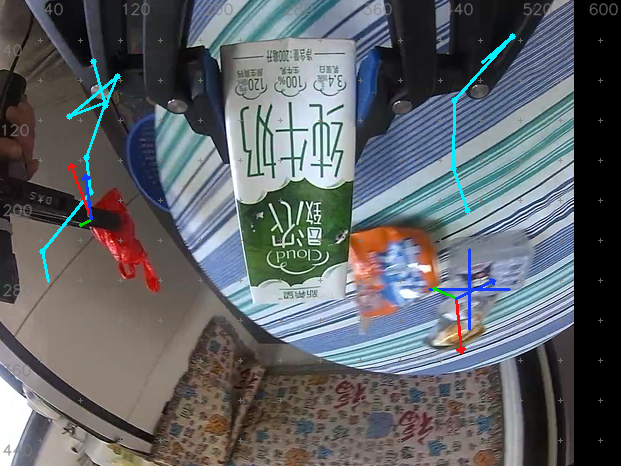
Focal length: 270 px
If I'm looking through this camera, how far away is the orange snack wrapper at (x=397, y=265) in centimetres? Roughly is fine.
21 cm
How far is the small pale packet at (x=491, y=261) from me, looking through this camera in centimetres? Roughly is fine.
19 cm
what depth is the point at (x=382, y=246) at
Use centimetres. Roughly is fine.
22 cm
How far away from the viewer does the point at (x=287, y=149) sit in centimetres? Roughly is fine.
9 cm
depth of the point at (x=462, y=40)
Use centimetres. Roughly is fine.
5 cm
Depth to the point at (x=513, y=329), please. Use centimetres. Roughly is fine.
28 cm
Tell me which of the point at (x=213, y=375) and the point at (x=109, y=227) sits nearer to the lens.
The point at (x=109, y=227)
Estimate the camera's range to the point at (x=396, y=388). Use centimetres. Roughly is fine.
76 cm
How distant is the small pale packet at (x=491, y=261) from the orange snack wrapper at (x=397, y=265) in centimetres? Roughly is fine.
10 cm
